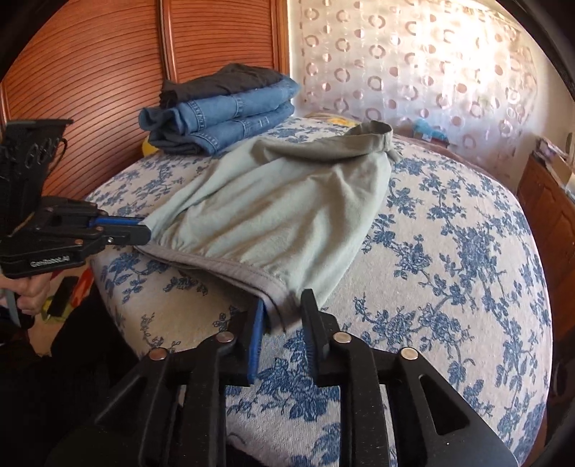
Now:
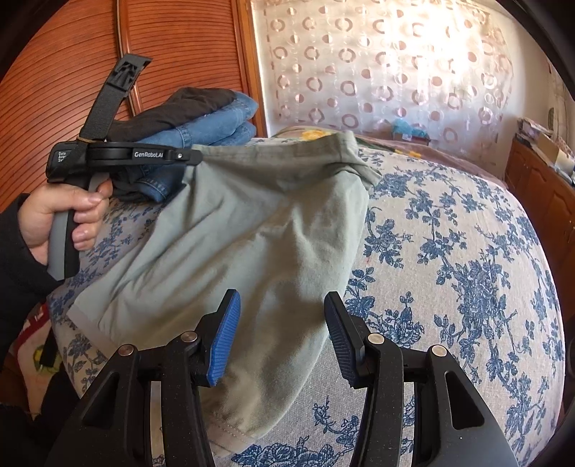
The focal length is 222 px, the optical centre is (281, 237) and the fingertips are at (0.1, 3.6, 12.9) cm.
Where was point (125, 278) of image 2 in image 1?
[188, 204]
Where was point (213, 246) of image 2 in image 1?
[270, 185]
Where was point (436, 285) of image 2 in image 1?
[440, 234]
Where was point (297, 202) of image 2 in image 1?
[337, 162]
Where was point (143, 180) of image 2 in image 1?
[197, 134]
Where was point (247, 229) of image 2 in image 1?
[297, 177]
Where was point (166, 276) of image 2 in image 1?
[229, 201]
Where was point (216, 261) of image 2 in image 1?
[275, 194]
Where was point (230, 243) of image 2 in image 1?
[284, 184]
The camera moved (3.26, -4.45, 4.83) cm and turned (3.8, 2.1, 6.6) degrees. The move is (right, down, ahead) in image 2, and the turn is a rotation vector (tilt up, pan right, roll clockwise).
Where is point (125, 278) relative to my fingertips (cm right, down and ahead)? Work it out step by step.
Match in image 1: (188, 204)
Lens distortion: too large to triangulate
Estimated depth ≈ 15.7 cm
Right of the camera ≈ -13.7 cm
Down from the camera ≈ 3.6 cm
Offset = (right, down, depth) − fingertips = (-13.7, 3.6, 15.7) − (0.1, 3.6, 12.9) = (-13.8, 0.0, 2.8) cm
If I closed now, would that point be between the fingertips? no
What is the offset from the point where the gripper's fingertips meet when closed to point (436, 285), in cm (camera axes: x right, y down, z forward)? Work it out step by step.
Match in image 1: (440, 234)
Lens distortion: too large to triangulate
Estimated depth ≈ 13.6 cm
Right of the camera ≈ 11.8 cm
Down from the camera ≈ 3.6 cm
Offset = (right, down, depth) − fingertips = (11.8, 3.6, 13.6) − (0.1, 3.6, 12.9) = (11.7, 0.0, 0.7) cm
If I closed now, would that point be between the fingertips? no
